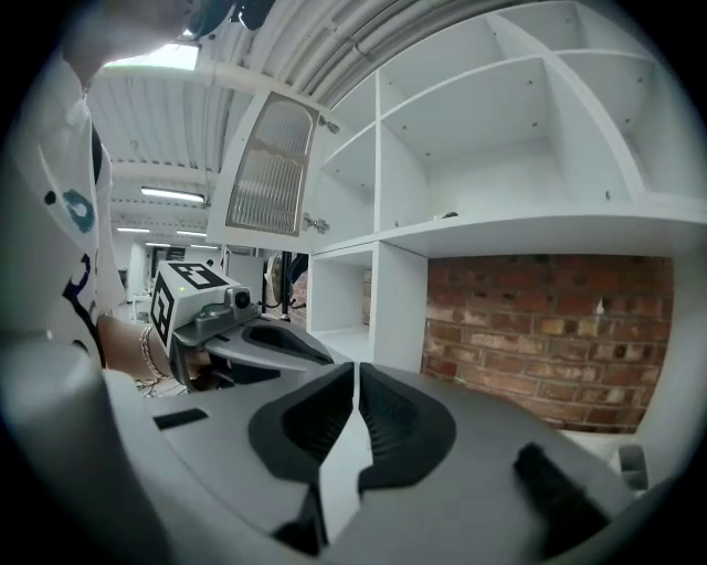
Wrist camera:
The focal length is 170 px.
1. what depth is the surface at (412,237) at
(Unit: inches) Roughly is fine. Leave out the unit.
11
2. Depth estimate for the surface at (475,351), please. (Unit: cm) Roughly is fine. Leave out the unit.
40
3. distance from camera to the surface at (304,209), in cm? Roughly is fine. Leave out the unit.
50
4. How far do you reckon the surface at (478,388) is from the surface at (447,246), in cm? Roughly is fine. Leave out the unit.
44
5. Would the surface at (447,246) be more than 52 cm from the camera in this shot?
No.
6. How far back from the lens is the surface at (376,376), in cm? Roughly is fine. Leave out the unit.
9
